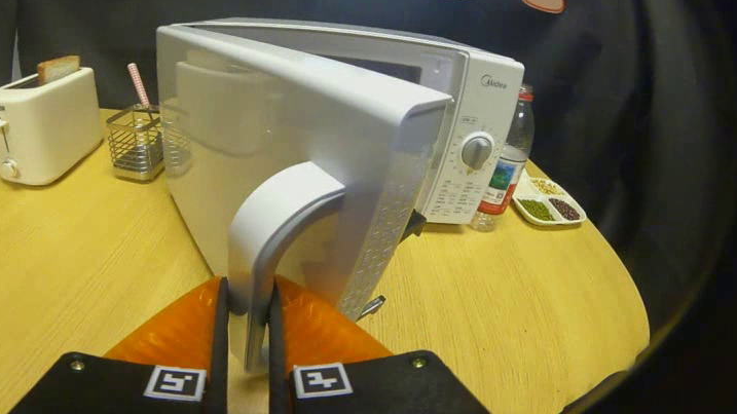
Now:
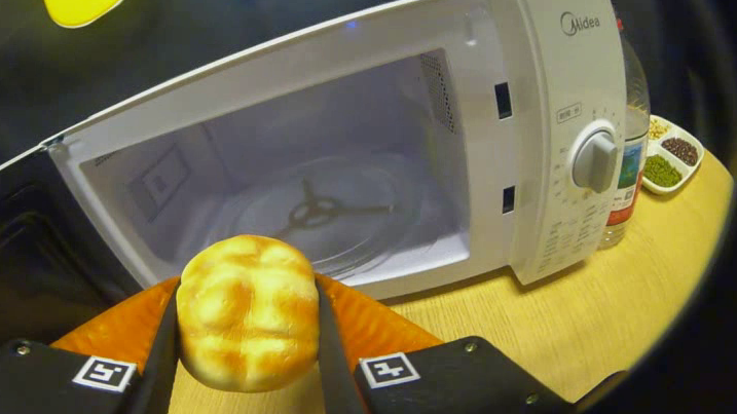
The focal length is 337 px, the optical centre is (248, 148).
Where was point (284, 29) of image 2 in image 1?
[323, 17]
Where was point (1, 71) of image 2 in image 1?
out of view
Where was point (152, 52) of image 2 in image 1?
out of view
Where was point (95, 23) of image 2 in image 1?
out of view
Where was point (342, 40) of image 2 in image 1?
[371, 47]
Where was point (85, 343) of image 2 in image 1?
on the gripper
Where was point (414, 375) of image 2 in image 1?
on the gripper
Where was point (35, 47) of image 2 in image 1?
out of view
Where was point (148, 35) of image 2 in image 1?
out of view
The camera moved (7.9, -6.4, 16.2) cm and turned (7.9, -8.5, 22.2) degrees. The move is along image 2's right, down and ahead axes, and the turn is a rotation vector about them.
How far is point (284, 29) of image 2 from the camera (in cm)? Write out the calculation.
Same point in image 1: (323, 17)
Lens distortion: too large to triangulate
Estimated depth ~ 47.8 cm
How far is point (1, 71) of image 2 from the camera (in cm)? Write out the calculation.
Same point in image 1: out of view, so can't triangulate
Estimated depth ~ 64.6 cm
